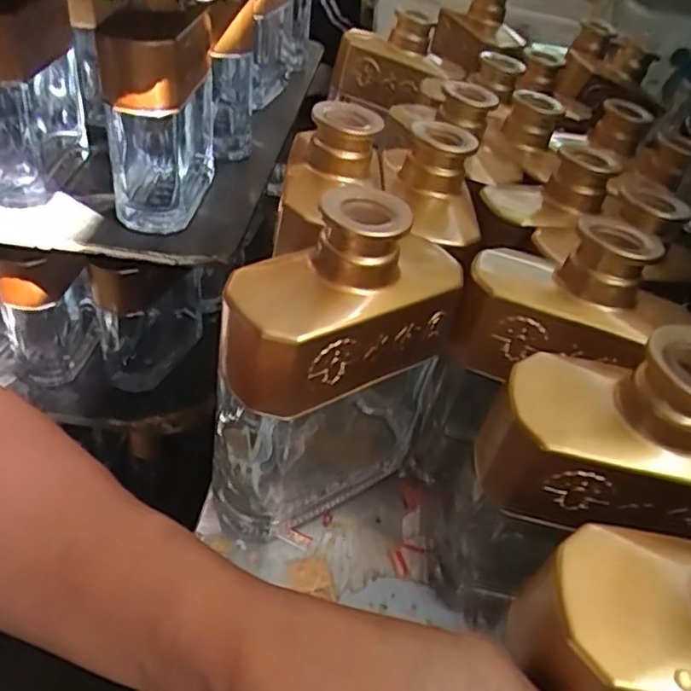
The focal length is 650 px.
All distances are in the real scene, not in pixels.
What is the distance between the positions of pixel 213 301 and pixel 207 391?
13.3cm

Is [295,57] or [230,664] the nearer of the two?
[230,664]

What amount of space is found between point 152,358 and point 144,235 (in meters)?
0.15

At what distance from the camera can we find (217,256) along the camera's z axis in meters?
0.45

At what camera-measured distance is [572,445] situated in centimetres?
23.1

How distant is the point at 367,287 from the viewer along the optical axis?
0.26 metres

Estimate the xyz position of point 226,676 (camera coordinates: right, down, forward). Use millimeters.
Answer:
(-35, 96, 187)

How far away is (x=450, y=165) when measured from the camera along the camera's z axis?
0.34 meters

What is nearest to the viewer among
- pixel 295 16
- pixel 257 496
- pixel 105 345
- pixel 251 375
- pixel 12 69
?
pixel 251 375

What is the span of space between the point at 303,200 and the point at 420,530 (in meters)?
0.18

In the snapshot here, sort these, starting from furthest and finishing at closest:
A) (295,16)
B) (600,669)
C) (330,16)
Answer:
(330,16) → (295,16) → (600,669)

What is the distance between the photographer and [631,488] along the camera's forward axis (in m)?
0.23

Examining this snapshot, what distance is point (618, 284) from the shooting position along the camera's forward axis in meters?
0.28

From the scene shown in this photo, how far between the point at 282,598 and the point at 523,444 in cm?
10.3

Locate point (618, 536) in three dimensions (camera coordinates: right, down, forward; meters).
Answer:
(0.087, 0.061, 0.207)

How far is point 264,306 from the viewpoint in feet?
0.84

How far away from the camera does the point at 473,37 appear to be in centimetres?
58.2

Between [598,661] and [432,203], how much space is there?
23.9 cm

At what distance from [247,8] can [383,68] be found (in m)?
0.12

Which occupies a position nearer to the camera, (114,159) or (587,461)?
(587,461)

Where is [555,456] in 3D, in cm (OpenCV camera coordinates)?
(7.6, 4.0, 23.2)

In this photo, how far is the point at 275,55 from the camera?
70.0 cm

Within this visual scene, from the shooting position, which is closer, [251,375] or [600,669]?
[600,669]
